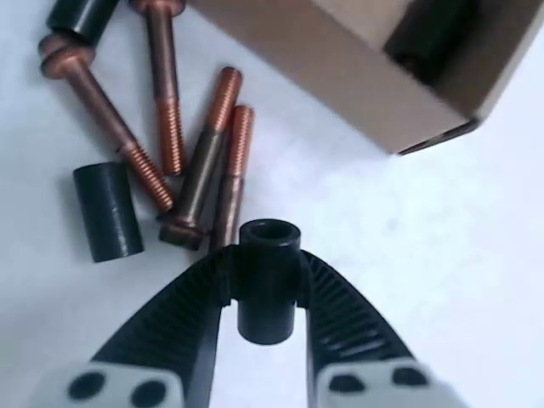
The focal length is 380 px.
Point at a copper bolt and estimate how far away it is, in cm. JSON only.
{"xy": [231, 189], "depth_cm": 15.2}
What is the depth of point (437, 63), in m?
0.17
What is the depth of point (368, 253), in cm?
17.1
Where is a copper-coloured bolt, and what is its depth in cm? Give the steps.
Pixel: (180, 229)
Opposite edges: (178, 245), (222, 70)
Apparent size = √((222 − 178)² + (245 − 70)²) = 180 px
Real size ≈ 7.3 cm
Depth = focal length × real size / apparent size = 380 × 7.3 / 180 = 15.4 cm
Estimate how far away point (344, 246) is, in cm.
16.9
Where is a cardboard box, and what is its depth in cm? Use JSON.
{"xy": [324, 42], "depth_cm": 13.2}
